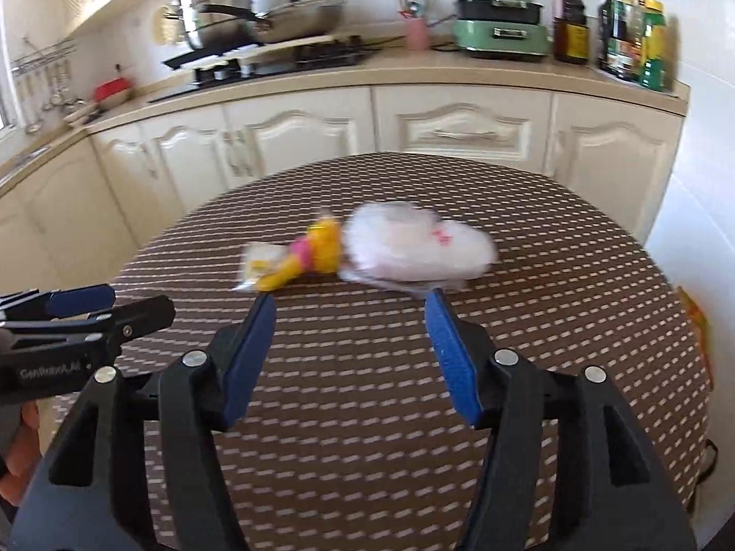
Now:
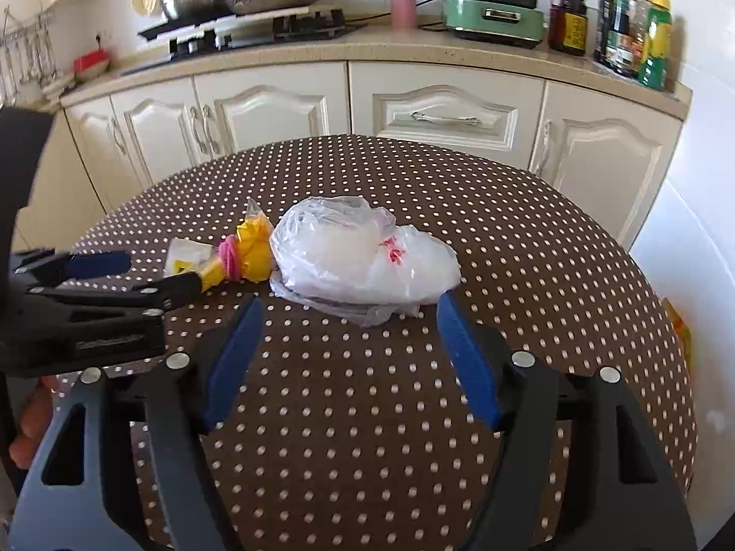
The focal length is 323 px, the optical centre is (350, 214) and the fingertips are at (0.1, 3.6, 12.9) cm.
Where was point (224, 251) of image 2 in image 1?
[298, 249]
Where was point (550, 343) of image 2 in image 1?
[571, 329]
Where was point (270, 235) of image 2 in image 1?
[338, 234]
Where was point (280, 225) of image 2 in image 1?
[349, 224]
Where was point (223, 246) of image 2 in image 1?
[298, 244]
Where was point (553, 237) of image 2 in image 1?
[572, 233]
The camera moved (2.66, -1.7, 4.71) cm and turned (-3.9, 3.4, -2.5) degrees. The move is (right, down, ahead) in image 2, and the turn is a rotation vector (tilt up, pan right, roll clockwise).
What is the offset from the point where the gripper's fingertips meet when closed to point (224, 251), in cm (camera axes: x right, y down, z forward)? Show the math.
In image 1: (298, 249)
Lens distortion: too large to triangulate
Depth: about 20.5 cm
Right of the camera: about -8.5 cm
Down from the camera: about 2.5 cm
From the fingertips = (right, down, depth) - fingertips = (-8.5, 2.5, 20.5) - (0.1, 3.6, 12.9) = (-8.6, -1.1, 7.6) cm
Would the fingertips close on that exact spot? no
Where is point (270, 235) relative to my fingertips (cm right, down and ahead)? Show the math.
In image 1: (338, 234)
Lens distortion: small
With the camera's turn undone = (338, 234) rotated by (3.9, -3.4, 2.5) degrees = (318, 211)
Disparity in x = 318 - 270 = 48 px
Pixels from centre = 318 - 350 = -32 px
Depth = (focal length * move right - pixels from centre * move ahead) / disparity = (323 * 2.66 - (-32) * 4.71) / 48 = (859.18 - (-150.72)) / 48 = 1009.9 / 48 = 21.0 cm
Right of the camera: about -5.4 cm
Down from the camera: about 1.4 cm
From the fingertips = (right, down, depth) - fingertips = (-5.4, 1.4, 21.0) - (0.1, 3.6, 12.9) = (-5.5, -2.2, 8.1) cm
Would the fingertips close on that exact spot? no
